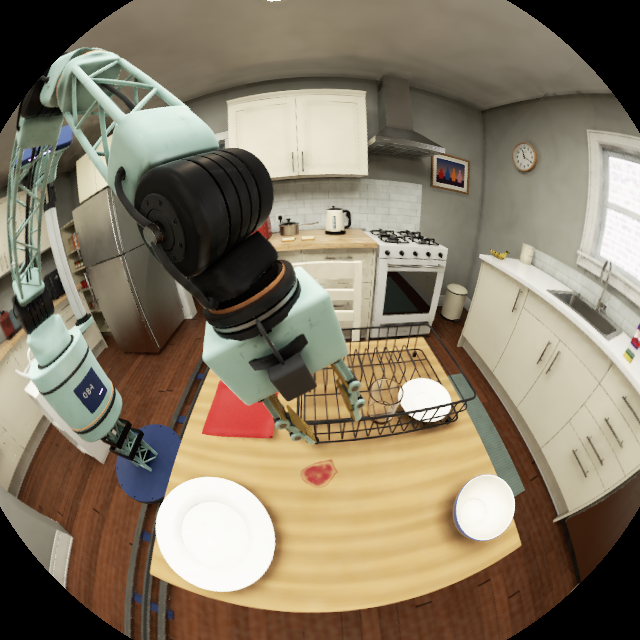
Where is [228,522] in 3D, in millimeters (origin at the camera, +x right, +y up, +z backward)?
(-187, -413, -295)

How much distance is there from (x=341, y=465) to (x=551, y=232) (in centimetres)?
220.2

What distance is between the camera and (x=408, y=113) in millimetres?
1230

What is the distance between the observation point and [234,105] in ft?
3.588

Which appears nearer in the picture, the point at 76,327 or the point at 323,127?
the point at 76,327

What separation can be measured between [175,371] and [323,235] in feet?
5.810

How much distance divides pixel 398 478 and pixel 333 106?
2159 mm

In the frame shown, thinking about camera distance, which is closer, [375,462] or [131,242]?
[375,462]

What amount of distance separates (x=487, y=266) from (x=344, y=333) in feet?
4.523

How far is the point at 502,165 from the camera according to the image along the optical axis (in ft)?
4.344

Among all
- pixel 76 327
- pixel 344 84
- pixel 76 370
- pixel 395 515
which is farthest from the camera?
pixel 344 84

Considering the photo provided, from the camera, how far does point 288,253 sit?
1.557 meters

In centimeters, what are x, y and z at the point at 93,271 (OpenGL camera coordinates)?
(-217.6, 46.6, -131.6)

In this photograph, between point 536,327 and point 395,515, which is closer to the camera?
point 395,515

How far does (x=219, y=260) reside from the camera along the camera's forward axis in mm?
141

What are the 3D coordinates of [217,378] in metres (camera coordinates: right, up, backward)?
(-0.337, -0.192, -0.665)

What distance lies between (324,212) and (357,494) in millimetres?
2102

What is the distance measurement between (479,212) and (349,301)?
193.8 cm

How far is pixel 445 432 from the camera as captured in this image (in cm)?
46.6

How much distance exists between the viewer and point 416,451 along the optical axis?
1.430 ft

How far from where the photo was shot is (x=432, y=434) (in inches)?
18.43

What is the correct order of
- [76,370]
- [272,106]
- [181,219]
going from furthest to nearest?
[272,106], [76,370], [181,219]

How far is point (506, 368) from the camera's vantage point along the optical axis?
3.882 ft
